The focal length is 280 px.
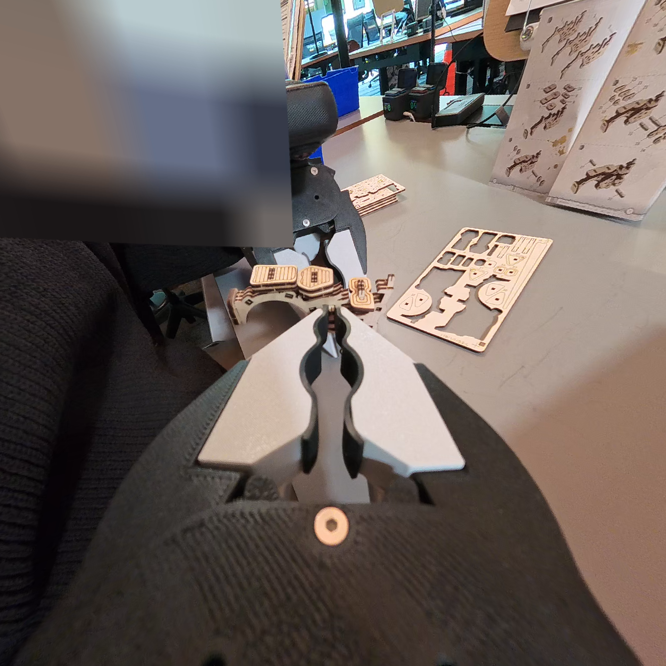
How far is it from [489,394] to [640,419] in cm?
7.8

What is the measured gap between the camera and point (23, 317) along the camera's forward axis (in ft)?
0.534

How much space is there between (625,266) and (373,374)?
290 mm

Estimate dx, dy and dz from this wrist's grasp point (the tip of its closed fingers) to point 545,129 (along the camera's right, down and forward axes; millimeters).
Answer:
(241, -216, 163)

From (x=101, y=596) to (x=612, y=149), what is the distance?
0.440 meters

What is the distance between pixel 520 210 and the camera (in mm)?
333

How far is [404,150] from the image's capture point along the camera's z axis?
570 millimetres

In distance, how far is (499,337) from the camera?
0.226 meters

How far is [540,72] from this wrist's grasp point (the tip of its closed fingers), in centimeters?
38.5

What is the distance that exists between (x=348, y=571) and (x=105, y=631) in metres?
0.035

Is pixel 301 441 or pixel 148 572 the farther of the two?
pixel 301 441

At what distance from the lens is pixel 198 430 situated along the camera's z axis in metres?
0.071

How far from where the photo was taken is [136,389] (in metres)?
0.229

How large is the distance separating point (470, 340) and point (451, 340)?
0.048ft

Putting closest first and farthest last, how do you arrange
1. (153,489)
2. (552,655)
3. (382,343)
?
1. (552,655)
2. (153,489)
3. (382,343)

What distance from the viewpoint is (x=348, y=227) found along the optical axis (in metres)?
0.238

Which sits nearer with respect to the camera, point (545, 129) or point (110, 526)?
point (110, 526)

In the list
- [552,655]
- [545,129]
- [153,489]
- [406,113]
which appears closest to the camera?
[552,655]

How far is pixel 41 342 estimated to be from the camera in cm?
16.7

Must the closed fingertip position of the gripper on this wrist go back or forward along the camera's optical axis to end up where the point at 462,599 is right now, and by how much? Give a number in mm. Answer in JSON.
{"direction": "back", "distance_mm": 111}

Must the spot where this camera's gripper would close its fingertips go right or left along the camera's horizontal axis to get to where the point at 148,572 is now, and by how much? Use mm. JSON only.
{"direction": "left", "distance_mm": 29}

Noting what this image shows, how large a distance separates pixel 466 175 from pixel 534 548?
19.70 inches

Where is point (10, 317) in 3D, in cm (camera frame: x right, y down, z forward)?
(-18.1, -0.8, 15.7)

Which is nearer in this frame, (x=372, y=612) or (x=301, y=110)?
(x=372, y=612)

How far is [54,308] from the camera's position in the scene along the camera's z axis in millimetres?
183

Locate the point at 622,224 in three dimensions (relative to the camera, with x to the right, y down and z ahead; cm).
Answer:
(28.5, -10.7, 27.5)

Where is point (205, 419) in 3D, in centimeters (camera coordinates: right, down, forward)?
(-3.4, 2.3, 7.4)
